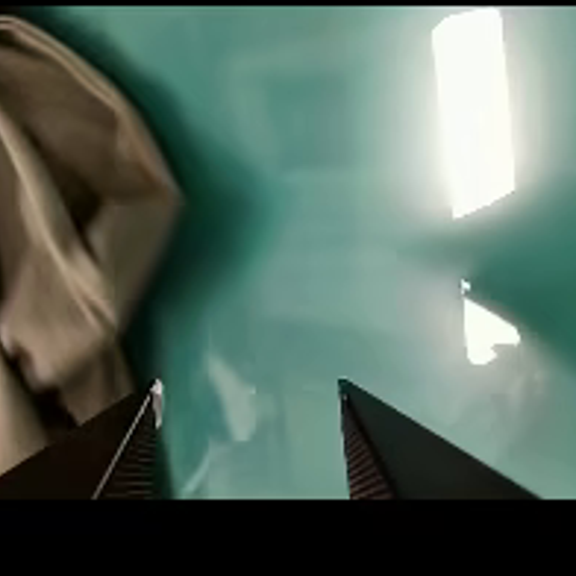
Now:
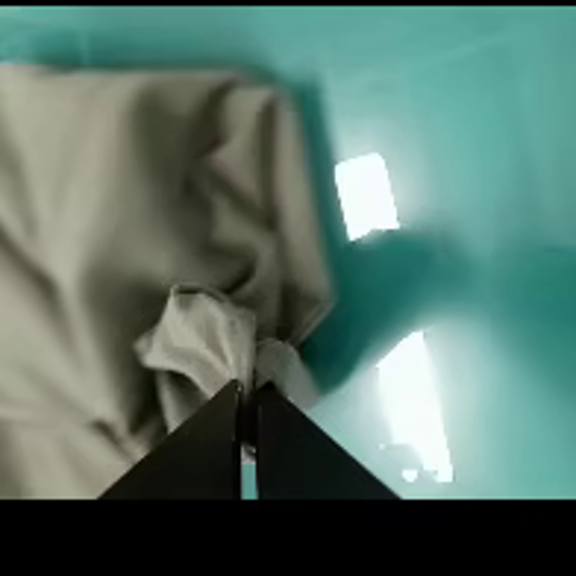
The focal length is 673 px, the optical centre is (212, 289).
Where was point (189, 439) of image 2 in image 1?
on the gripper
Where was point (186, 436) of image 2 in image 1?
on the gripper
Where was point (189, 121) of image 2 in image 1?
out of view
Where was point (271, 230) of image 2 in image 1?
out of view
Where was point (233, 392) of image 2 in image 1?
on the gripper
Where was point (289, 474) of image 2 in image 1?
on the gripper
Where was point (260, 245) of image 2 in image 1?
out of view
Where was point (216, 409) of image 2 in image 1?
on the gripper
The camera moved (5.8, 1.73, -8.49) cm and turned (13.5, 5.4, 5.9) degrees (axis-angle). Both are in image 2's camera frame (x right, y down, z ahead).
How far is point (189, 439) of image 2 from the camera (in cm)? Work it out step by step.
Same point in image 1: it moves with the camera, so can't triangulate
Depth: about 13.0 cm
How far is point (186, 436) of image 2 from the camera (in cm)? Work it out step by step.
Same point in image 1: it moves with the camera, so can't triangulate
Depth: about 13.1 cm
